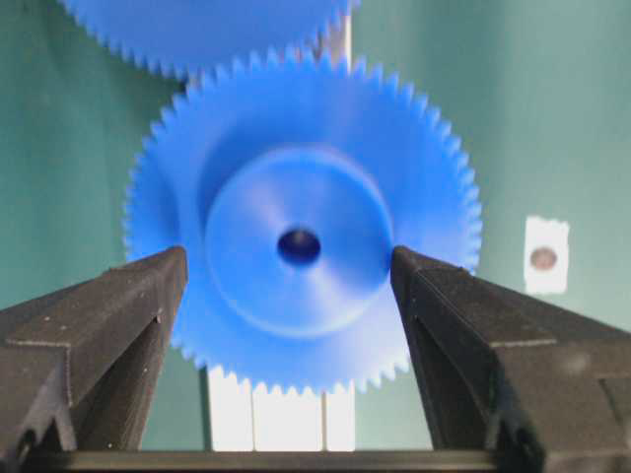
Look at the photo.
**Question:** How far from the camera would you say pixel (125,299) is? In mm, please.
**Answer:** ~121 mm

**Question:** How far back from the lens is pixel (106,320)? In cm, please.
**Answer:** ~11.2 cm

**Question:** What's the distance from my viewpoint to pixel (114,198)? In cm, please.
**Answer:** ~25.8 cm

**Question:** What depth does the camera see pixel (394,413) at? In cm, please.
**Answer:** ~26.2 cm

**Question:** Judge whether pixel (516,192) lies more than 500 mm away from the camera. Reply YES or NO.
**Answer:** NO

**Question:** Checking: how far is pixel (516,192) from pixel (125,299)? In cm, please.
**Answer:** ~18.1 cm

